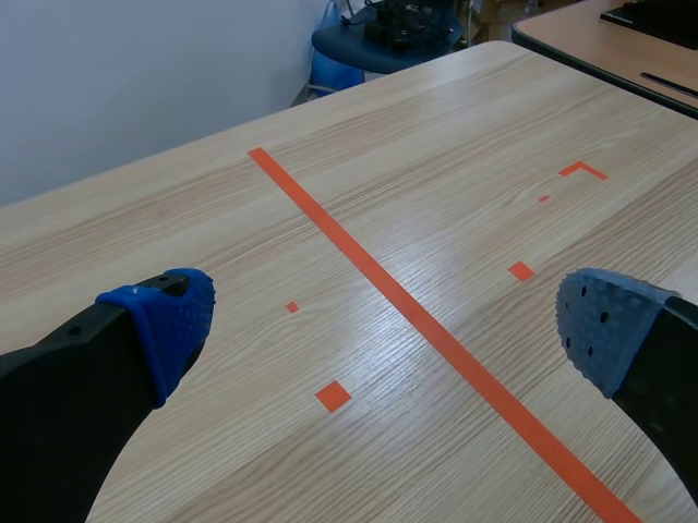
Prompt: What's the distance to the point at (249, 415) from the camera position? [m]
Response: Roughly 0.317m

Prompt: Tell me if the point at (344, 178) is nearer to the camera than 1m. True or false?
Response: True

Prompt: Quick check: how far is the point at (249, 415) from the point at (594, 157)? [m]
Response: Roughly 0.509m

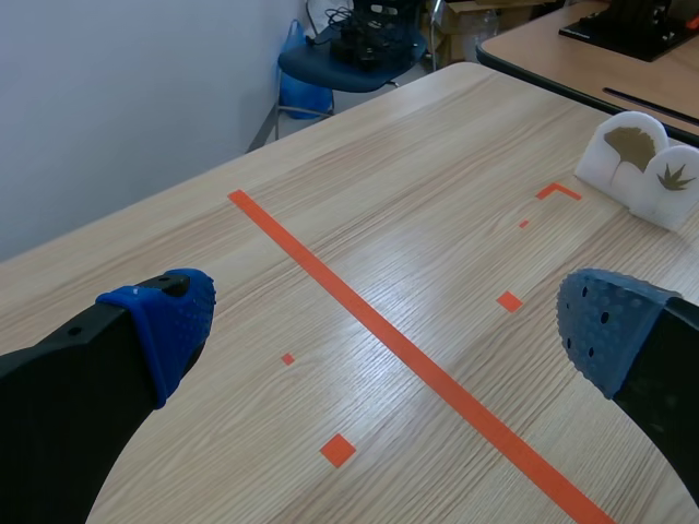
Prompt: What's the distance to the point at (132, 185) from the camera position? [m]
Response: Roughly 1.116m

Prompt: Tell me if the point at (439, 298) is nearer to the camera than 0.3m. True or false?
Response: False

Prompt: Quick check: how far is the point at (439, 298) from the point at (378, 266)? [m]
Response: Roughly 0.072m

